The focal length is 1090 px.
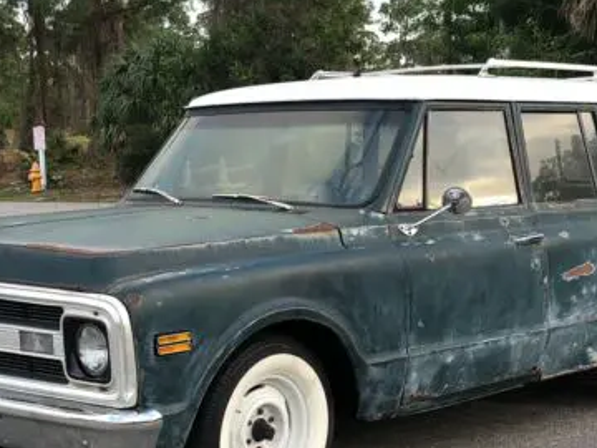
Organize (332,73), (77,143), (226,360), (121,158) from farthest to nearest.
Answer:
(77,143)
(121,158)
(332,73)
(226,360)

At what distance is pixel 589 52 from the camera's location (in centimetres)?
2091

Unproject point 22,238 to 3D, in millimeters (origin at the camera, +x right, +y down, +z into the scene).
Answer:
(-1100, 57, 4378)

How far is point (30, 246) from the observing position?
4168 mm

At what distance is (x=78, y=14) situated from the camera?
37.5 meters

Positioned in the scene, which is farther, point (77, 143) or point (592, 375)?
point (77, 143)

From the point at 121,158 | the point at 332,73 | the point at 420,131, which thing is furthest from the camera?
the point at 121,158

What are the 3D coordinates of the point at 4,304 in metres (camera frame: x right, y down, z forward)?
(-1.11, 0.30, 4.12)

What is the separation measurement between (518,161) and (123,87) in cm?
2475

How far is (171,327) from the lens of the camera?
12.8 feet

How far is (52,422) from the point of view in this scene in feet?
12.9

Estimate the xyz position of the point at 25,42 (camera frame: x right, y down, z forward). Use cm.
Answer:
(-1036, -688, 4207)

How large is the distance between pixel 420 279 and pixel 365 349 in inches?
17.3

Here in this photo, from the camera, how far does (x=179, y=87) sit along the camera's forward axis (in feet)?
91.4

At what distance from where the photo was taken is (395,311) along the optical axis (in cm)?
465

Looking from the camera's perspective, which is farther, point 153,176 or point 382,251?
point 153,176

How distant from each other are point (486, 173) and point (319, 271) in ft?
4.36

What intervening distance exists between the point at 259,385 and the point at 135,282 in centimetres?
76

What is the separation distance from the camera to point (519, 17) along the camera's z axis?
22819 millimetres

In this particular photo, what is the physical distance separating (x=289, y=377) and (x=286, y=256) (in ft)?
1.62

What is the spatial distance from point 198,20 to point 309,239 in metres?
35.1

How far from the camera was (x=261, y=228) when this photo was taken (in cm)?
452

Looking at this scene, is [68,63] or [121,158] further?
[68,63]
